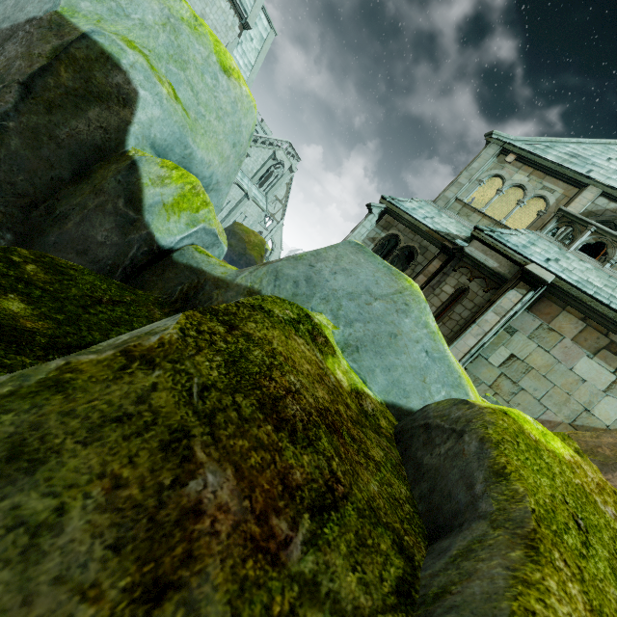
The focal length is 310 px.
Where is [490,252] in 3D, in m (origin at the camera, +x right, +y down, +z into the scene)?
(5.90, -1.83, 10.01)

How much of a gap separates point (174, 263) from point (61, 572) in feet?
8.66

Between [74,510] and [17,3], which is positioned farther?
[17,3]

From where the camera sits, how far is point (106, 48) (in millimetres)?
2496

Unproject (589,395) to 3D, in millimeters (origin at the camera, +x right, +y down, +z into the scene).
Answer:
(7515, 2333, 8250)

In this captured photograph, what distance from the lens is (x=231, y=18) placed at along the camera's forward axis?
25391 millimetres

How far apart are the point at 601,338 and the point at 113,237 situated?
11407 millimetres

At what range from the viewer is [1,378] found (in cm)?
63

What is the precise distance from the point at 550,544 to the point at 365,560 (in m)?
0.49

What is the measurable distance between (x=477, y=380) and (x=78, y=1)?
35.6 feet

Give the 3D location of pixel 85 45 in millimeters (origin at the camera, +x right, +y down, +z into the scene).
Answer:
(-1742, -2051, 2408)

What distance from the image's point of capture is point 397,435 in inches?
67.8

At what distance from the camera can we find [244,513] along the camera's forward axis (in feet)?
1.86

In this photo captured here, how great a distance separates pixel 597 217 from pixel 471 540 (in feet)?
52.6

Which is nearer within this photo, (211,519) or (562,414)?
(211,519)

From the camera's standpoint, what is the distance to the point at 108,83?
2.56m

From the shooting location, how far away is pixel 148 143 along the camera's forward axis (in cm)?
300

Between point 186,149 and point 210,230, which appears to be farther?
point 186,149

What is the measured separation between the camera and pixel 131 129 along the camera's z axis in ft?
9.23

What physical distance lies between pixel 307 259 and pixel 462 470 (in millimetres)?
1965

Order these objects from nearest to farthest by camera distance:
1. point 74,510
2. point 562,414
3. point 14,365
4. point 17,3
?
point 74,510
point 14,365
point 17,3
point 562,414

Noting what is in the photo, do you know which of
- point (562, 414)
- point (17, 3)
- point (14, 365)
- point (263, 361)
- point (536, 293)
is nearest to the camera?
point (263, 361)

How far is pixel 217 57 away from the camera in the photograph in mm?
3318
